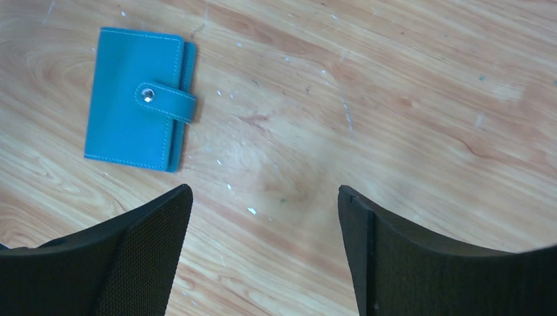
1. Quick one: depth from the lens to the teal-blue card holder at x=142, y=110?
21.7 cm
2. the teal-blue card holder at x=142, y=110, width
8.5 cm
